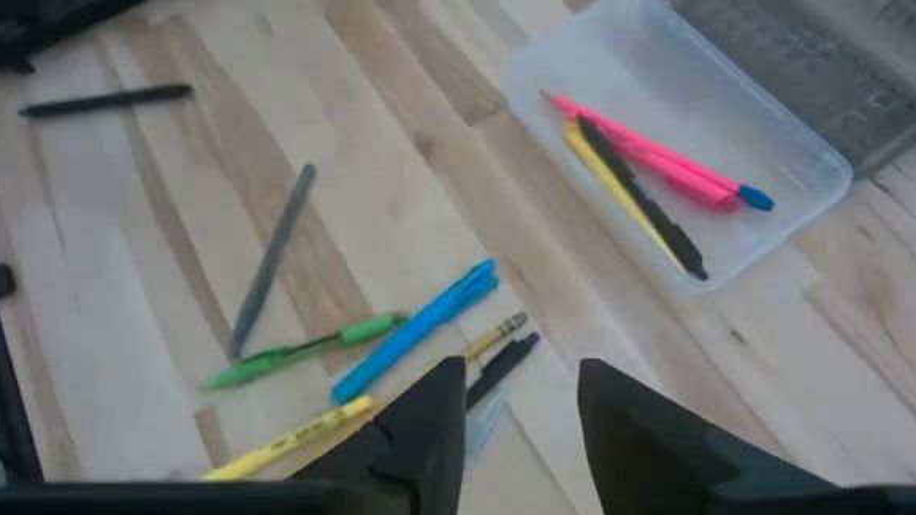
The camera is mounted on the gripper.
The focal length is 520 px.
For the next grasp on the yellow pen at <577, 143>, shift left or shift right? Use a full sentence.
The lateral correction needed for the yellow pen at <577, 143> is to the right.
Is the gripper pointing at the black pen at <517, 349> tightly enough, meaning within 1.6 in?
No.
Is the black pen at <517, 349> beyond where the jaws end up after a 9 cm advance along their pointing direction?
Yes.
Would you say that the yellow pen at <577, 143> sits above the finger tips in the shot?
Yes.
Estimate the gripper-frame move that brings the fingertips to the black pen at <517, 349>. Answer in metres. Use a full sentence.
The fingertips will meet the black pen at <517, 349> after a gripper-frame move of 0.017 m to the right, 0.096 m down and 0.198 m forward.
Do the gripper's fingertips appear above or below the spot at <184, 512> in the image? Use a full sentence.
In the image, the gripper's fingertips are above the spot at <184, 512>.
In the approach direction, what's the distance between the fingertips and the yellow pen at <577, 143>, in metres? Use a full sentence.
In the pointing direction, the distance still to close between the jaws and the yellow pen at <577, 143> is 0.289 m.
